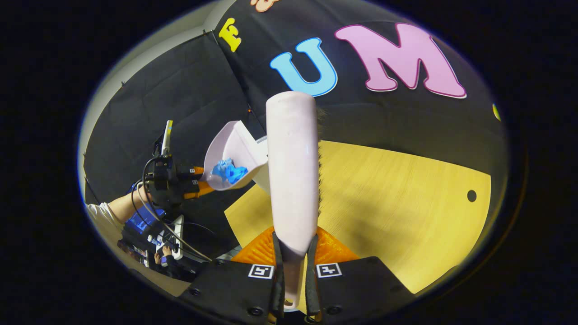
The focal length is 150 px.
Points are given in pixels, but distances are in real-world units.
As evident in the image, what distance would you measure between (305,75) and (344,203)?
65.9 cm

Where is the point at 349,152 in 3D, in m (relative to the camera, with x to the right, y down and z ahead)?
(0.301, -0.076, 0.682)

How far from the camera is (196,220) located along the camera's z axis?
109.1cm

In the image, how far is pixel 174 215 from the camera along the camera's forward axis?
965mm

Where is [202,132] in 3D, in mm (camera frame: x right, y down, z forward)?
(-649, -284, 912)

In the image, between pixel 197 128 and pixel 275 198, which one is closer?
pixel 275 198

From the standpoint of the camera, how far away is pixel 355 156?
0.64 m

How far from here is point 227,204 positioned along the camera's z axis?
48.69 inches

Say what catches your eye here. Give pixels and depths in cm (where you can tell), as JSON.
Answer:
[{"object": "dustpan", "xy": [235, 145]}, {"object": "blue trash", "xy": [229, 171]}, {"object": "broom", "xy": [292, 171], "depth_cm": 9.5}]

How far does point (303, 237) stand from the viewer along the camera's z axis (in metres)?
0.10

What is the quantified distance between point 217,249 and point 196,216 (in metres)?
0.63

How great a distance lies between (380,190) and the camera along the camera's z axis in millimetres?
447

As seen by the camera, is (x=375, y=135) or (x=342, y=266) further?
(x=375, y=135)

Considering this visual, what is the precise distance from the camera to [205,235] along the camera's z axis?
46.25 inches

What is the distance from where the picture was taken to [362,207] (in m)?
0.43

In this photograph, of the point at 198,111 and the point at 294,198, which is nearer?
the point at 294,198

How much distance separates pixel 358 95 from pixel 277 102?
550mm

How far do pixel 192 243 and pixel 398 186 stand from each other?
5.987 ft
